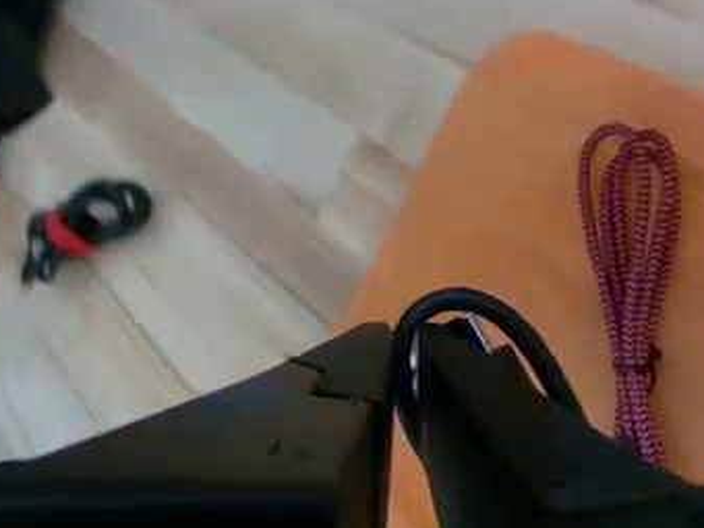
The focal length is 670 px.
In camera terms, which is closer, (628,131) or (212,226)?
(628,131)

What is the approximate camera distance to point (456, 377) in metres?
0.08

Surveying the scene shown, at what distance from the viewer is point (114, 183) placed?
14.37 inches

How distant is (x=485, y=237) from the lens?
9.91 inches

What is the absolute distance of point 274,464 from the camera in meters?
0.05

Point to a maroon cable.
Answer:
(628, 264)

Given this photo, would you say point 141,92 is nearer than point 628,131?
No

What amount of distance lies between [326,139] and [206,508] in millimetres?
274

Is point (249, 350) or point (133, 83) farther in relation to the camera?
point (133, 83)

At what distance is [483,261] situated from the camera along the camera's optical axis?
25.2 centimetres

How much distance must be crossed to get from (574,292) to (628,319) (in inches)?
0.86

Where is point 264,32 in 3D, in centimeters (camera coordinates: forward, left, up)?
(32.7, 4.4, 11.5)

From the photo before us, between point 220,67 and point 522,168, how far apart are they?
0.585 feet

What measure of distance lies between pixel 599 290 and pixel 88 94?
33.9 centimetres

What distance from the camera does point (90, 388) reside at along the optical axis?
1.316 ft

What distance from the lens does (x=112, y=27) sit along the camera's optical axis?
1.333ft

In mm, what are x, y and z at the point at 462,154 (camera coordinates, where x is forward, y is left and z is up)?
(259, -43, 43)

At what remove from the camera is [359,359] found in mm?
90
